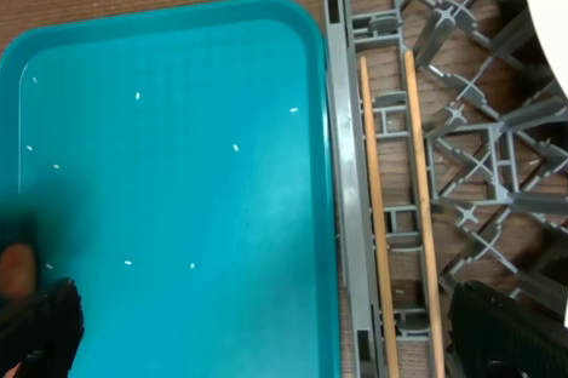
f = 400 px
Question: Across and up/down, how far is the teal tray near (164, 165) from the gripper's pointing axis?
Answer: 8.8 centimetres to the left, 7.1 centimetres down

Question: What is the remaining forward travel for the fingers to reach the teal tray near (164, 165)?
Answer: 22.5 centimetres

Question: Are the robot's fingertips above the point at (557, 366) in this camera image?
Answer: yes

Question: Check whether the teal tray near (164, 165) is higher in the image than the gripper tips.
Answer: yes

